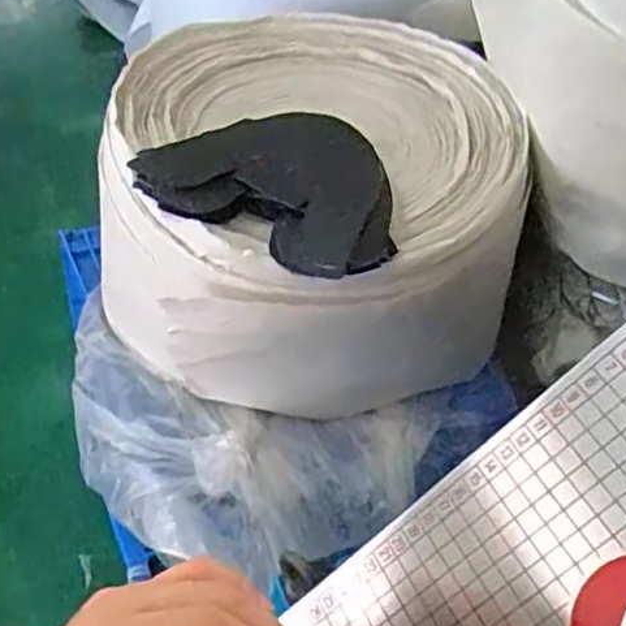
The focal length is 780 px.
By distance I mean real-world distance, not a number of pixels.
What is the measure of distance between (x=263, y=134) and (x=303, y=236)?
11.8 centimetres

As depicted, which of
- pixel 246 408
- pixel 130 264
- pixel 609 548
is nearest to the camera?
pixel 609 548

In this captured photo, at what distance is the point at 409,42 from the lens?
850 millimetres

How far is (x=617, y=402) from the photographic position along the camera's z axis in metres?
0.345

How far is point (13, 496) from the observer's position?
152.9 cm

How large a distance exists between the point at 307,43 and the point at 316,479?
0.465m

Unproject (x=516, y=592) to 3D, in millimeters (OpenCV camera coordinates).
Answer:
(89, 123, 350)

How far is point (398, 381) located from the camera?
80.4 cm

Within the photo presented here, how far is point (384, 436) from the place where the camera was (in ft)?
2.618

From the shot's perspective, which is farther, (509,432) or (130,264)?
(130,264)

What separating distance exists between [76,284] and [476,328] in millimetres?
502

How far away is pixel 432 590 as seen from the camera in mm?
373

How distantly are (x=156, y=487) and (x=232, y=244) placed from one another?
9.69 inches

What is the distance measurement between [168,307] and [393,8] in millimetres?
535

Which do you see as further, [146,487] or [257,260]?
[146,487]

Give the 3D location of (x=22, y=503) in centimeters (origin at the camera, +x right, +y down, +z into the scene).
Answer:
(-57.7, 37.7, 153.5)

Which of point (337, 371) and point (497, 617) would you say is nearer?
point (497, 617)

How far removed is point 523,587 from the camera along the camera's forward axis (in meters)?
0.349

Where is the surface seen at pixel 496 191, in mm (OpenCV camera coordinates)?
(162, -108, 694)

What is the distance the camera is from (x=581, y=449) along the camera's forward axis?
1.146 ft

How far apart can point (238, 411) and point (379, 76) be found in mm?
389

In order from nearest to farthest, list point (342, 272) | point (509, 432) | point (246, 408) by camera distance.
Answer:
point (509, 432)
point (342, 272)
point (246, 408)

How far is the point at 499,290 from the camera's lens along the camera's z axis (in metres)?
0.803
